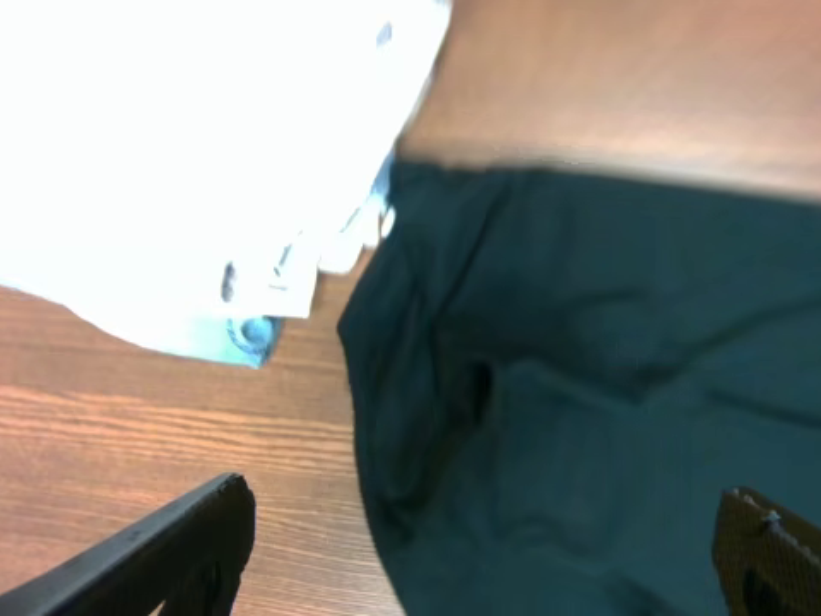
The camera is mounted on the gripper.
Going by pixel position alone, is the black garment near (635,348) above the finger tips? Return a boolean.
True.
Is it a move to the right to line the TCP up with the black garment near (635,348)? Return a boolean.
true
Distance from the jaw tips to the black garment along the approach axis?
Roughly 277 millimeters.
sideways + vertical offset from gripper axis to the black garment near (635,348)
106 millimeters right / 130 millimeters down.
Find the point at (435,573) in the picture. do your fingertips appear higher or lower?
Higher.
